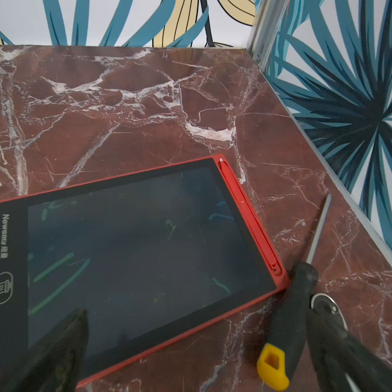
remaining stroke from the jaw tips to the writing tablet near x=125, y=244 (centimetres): 9
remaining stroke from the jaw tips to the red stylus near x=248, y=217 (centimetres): 12
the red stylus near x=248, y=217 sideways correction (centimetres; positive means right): 5
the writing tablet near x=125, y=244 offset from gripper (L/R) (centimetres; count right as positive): -6
